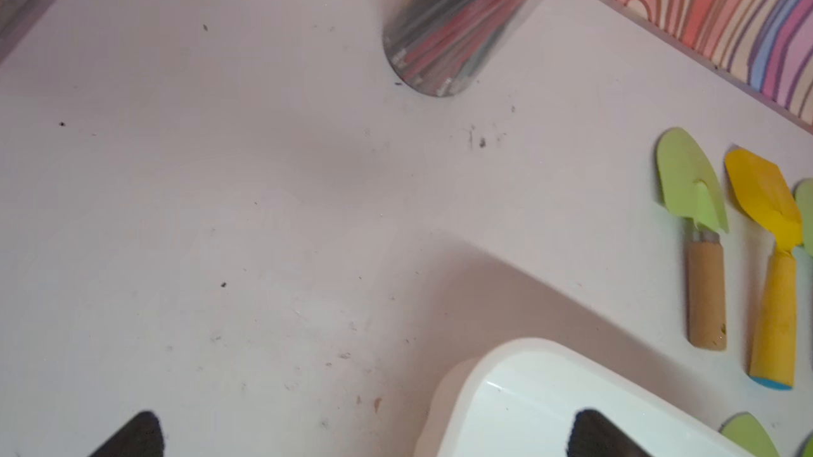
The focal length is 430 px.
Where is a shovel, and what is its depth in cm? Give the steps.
Position in the image: (694, 199)
Endpoints: (681, 129), (721, 350)
Apparent span = sqrt((721 - 681)^2 + (350 - 129)^2) = 225 px
True span: about 18.2 cm
Depth = focal length * true span / apparent span = 430 * 18.2 / 225 = 34.8 cm
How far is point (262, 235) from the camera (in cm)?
27.7
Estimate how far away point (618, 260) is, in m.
0.341
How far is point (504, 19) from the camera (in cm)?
26.7
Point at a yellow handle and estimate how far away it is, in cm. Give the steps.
Position in the image: (774, 344)
Endpoints: (770, 387), (779, 251)
Apparent span = sqrt((779 - 770)^2 + (387 - 251)^2) = 136 px
True span: about 10.6 cm
Depth = focal length * true span / apparent span = 430 * 10.6 / 136 = 33.5 cm
